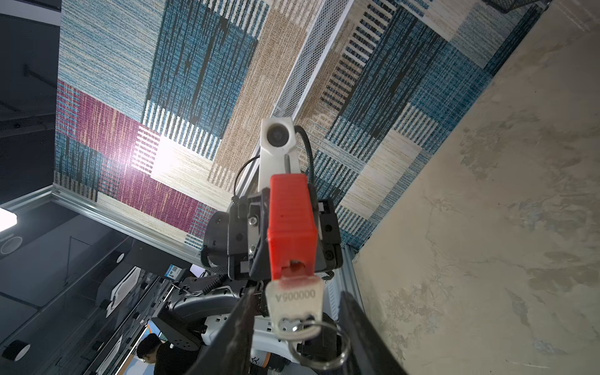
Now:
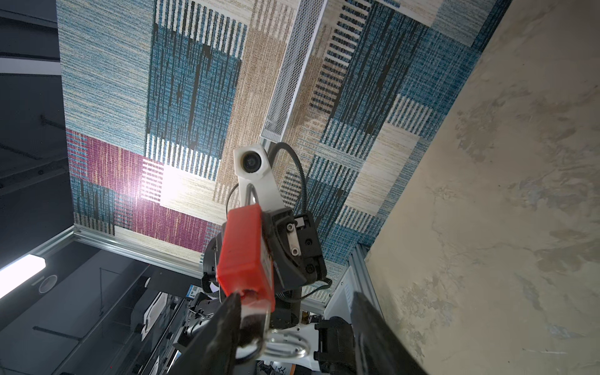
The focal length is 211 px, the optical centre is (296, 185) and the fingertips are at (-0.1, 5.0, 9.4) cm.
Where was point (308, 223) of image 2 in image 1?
[327, 210]
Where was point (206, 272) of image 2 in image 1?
[207, 245]
